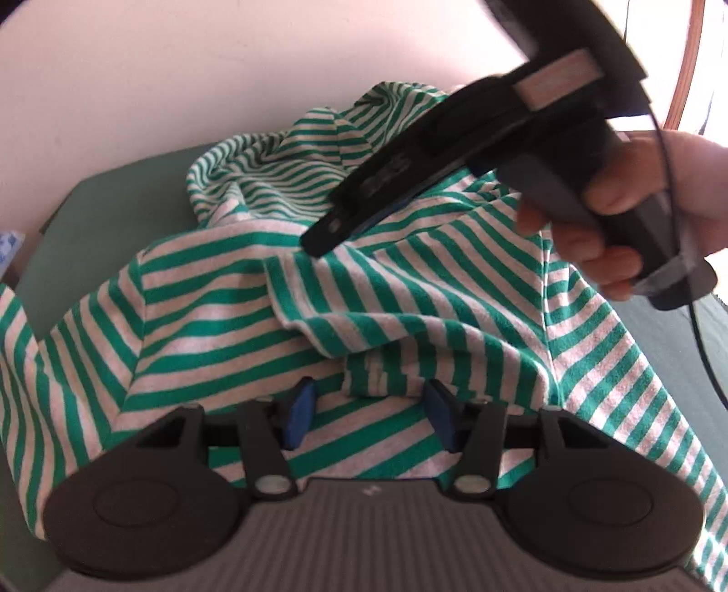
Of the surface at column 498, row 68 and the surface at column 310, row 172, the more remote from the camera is the surface at column 498, row 68.
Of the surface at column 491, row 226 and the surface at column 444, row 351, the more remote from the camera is the surface at column 491, row 226.
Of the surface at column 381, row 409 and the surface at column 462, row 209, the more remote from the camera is the surface at column 462, row 209.
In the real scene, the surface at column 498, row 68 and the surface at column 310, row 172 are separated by 0.483 metres, point to point.
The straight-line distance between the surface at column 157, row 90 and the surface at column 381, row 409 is 0.509 metres.
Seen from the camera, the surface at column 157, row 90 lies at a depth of 0.340 metres.
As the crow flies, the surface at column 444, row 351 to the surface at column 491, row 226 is 0.122 metres.
